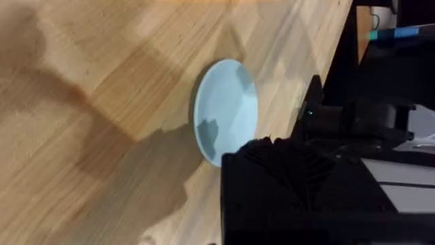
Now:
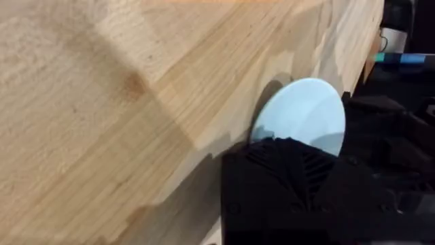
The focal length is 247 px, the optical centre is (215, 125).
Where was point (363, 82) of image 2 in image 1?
[358, 62]
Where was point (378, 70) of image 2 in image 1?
[374, 48]
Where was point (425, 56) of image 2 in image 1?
[419, 27]
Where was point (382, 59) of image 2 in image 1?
[376, 36]
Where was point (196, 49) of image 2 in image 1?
[128, 61]
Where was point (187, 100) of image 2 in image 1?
[126, 100]
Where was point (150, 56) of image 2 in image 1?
[86, 72]
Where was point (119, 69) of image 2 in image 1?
[62, 84]
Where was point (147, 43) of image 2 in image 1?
[83, 63]
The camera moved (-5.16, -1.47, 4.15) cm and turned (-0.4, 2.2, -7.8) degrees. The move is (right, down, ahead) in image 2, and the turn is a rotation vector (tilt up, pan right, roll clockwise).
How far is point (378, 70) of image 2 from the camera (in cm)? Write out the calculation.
Same point in image 1: (374, 48)
Lens distortion: small
Without the rotation = (374, 48) rotated by (0.4, -2.2, 7.8) degrees = (370, 69)
Disparity in x = 370 - 378 = -8 px, too small to triangulate
Depth by eye ~ 211.6 cm
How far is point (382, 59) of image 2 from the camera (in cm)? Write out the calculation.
Same point in image 1: (376, 36)
Lens distortion: small
Without the rotation = (376, 36) rotated by (0.4, -2.2, 7.8) degrees = (374, 58)
Disparity in x = 374 - 382 = -8 px, too small to triangulate
Depth by eye ~ 212.7 cm
